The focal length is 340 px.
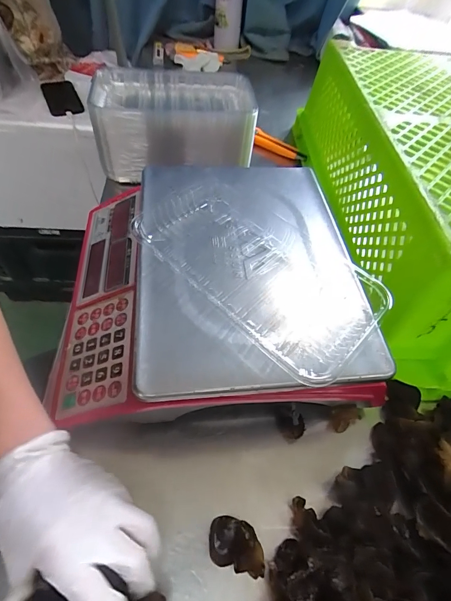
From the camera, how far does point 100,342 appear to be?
331 mm

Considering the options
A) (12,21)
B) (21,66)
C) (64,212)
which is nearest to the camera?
(12,21)

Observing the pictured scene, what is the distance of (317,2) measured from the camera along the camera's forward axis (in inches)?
25.35

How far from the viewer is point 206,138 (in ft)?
1.56

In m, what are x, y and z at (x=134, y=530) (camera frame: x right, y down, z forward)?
(-0.068, 0.172, 0.251)

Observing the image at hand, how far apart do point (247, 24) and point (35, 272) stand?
99.1cm

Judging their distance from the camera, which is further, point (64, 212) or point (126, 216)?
point (64, 212)

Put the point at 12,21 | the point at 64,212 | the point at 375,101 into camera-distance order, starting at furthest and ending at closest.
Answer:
the point at 64,212 → the point at 12,21 → the point at 375,101

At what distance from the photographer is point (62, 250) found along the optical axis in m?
1.11

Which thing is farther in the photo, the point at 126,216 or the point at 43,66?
the point at 43,66

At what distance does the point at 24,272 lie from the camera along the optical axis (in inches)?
47.20

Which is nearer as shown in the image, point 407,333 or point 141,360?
point 141,360

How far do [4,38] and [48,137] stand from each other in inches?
7.42

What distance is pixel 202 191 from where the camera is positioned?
0.37 meters

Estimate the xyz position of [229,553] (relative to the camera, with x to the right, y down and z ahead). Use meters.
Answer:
(0.003, 0.209, 0.278)

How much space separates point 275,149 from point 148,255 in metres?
0.41

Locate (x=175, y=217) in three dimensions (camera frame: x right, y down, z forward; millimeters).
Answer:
(-53, -88, 356)

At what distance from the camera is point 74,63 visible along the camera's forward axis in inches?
32.66

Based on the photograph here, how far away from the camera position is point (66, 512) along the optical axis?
0.24m

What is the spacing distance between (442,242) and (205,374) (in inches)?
8.89

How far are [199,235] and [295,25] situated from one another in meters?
0.62

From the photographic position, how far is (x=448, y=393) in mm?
357

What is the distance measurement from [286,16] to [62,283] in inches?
41.58
